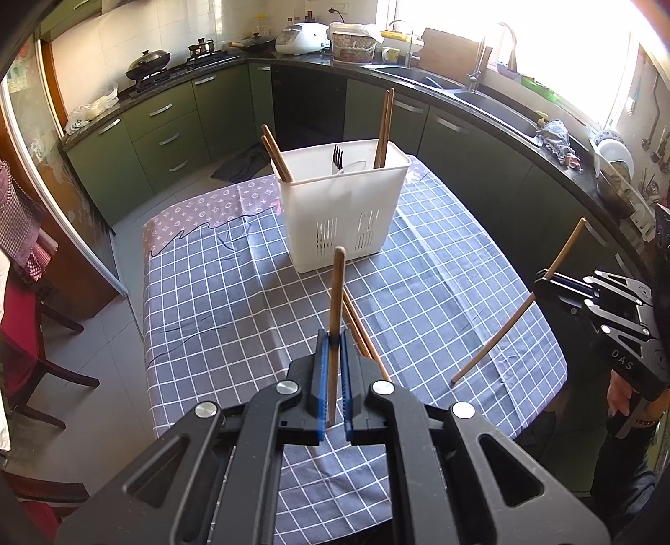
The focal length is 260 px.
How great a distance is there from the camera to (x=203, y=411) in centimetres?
6.5

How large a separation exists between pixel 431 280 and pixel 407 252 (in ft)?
0.192

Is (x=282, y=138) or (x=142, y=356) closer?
(x=142, y=356)

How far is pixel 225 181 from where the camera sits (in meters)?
1.593

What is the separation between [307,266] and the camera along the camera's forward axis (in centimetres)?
34.6

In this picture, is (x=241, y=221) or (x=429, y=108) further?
(x=429, y=108)

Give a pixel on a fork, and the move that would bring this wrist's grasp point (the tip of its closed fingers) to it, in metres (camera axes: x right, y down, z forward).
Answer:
(337, 155), offset (0.006, -0.168, 0.138)

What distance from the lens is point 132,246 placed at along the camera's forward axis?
1274 millimetres

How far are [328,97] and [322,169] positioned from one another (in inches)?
40.40

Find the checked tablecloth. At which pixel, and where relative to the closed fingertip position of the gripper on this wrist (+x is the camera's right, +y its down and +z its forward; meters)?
(235,302), offset (-0.131, 0.003, 0.199)

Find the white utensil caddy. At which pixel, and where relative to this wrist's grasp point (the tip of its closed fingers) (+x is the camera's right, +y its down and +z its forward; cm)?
(341, 206), offset (1.0, -10.8, 14.0)

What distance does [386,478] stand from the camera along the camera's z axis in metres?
0.215

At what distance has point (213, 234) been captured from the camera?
0.395m

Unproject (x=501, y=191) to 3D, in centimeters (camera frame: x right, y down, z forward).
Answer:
(57.3, -28.2, 70.6)

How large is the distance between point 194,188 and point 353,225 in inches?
66.87

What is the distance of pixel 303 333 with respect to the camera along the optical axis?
311 mm

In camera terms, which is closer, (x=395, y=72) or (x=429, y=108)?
(x=429, y=108)

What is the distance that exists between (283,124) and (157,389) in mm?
1589

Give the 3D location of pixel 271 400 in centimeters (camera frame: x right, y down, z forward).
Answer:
(-1.9, 3.9, 7.2)

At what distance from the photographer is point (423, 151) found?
86.2 centimetres
